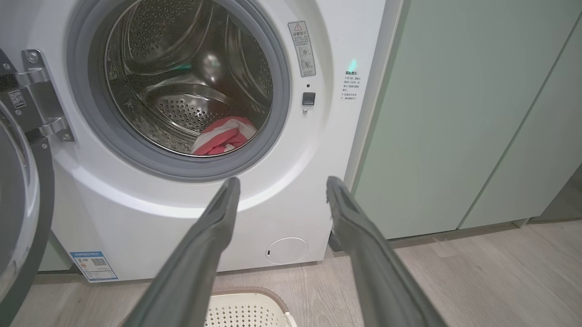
Camera-to-surface at [274, 166] range?
=> 45.4 cm.
how far away is the surface at [146, 184] from the surface at [496, 75]
=> 72.7 cm.
Find the distance between the surface at [70, 156] and the camera.
=> 36.4 cm.
How far off is the surface at [72, 86] from whoever took this picture?
=> 31.1 cm.
Find the distance between the surface at [464, 91] and the surface at [72, 86].
=> 67.8 cm.
What is the distance between the camera and the surface at [464, 91]?
=> 43.4 cm.
Checking: how far is the surface at [239, 166] from my camera right now?
=> 44.4 cm.
Distance between the surface at [70, 156] and the surface at [239, 166] please
=> 28.7 cm.
